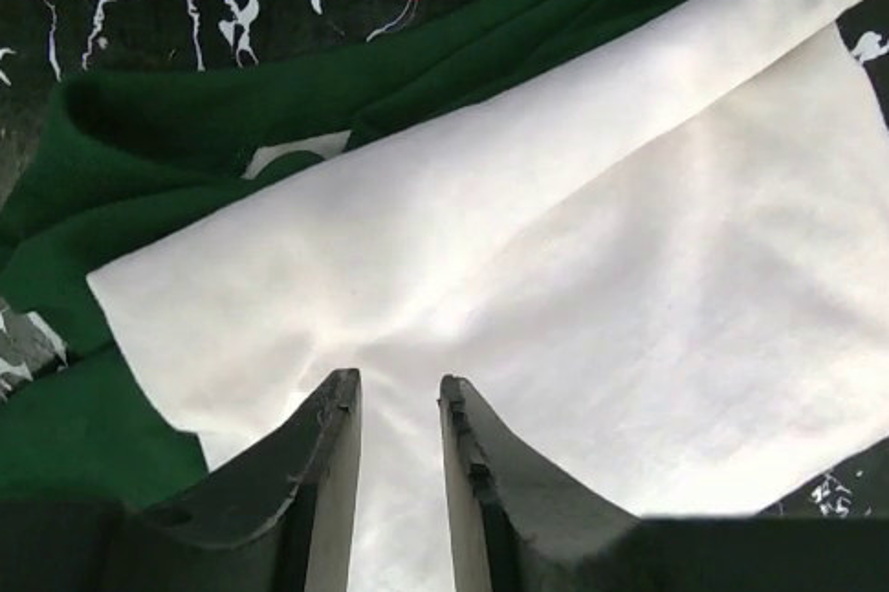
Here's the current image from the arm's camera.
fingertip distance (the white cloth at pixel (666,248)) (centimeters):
10.5
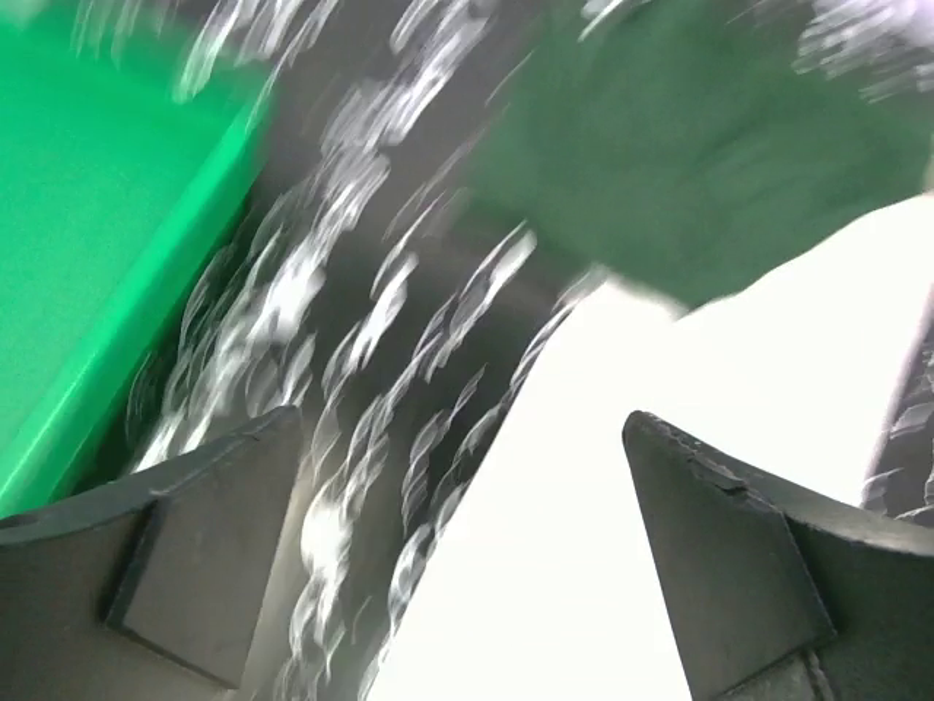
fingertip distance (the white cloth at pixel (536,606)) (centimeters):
18.1
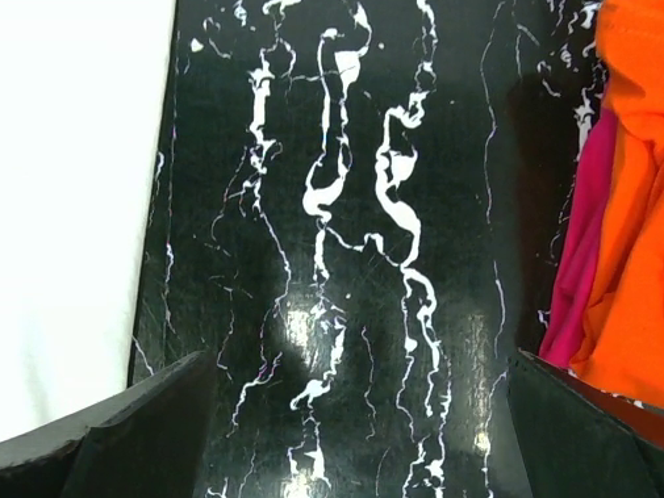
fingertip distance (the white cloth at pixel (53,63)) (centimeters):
21.6
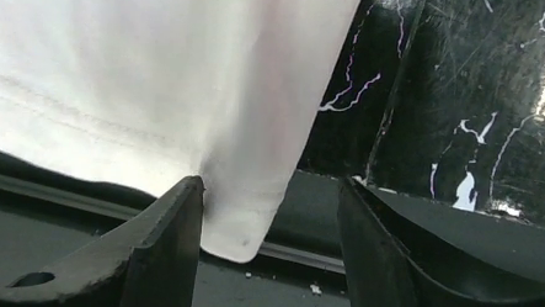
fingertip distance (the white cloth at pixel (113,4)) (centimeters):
7.1
